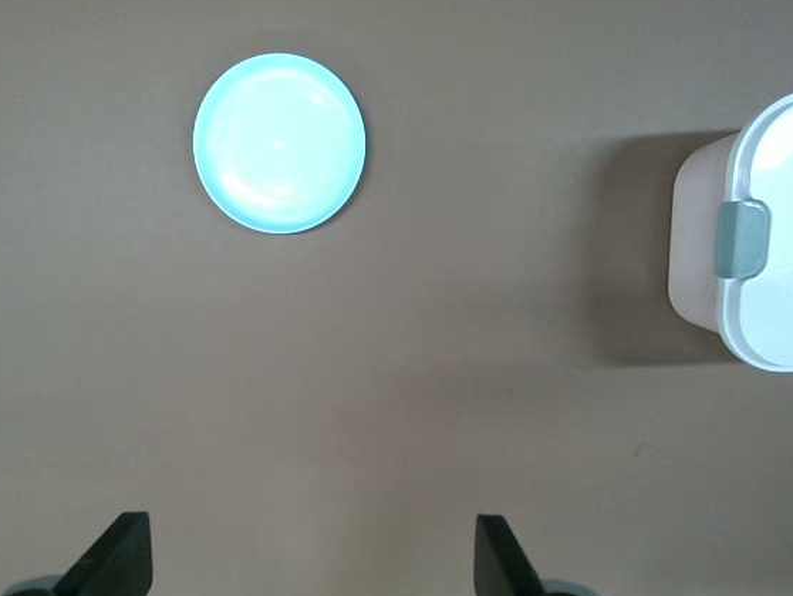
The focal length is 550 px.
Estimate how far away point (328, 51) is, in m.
0.59
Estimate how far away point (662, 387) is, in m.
0.65
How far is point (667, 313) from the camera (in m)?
0.63
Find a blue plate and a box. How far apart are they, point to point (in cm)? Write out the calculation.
Blue plate: at (282, 141), depth: about 60.0 cm
Box: at (758, 252), depth: about 46.3 cm
Gap in the image plane: about 44.3 cm
Depth gap = 60.0 - 46.3 = 13.7 cm
Straight-line distance = sqrt(gap in the image plane^2 + depth gap^2) = sqrt(44.3^2 + 13.7^2) = 46.4 cm
